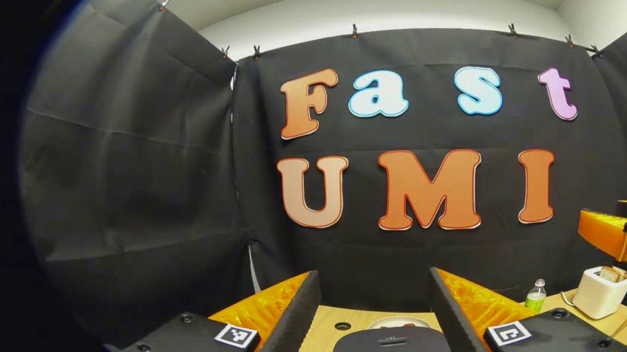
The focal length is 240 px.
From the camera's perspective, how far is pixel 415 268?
73.6 cm

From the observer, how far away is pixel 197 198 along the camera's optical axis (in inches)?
32.84

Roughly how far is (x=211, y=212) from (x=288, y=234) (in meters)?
0.354

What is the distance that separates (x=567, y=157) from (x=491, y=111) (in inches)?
14.60

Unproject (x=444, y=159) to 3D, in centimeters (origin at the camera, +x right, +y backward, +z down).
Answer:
(44.2, -71.5, -6.7)

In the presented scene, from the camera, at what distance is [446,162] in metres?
0.709

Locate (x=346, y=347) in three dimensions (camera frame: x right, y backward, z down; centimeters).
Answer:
(3.4, -31.2, 34.7)

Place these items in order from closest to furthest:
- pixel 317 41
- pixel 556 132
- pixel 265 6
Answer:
pixel 556 132 < pixel 317 41 < pixel 265 6

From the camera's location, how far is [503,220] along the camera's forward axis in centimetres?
60.0

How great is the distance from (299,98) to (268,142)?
0.871ft

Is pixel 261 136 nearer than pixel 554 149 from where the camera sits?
No

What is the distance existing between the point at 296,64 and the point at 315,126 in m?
0.420

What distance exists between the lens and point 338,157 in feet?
2.964

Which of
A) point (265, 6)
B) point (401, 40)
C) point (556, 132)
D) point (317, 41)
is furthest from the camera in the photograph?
point (265, 6)

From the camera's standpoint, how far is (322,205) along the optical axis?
3.038ft

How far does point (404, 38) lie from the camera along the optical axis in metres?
0.839

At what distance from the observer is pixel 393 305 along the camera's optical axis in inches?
29.71

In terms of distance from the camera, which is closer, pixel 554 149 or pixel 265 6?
pixel 554 149

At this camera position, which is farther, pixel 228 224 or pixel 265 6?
pixel 265 6

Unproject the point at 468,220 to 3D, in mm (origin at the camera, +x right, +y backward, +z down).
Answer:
(512, -658, 177)

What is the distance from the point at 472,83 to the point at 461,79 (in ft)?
0.166

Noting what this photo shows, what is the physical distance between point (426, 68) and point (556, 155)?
65.0cm

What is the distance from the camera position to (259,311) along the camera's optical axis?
9.9 cm
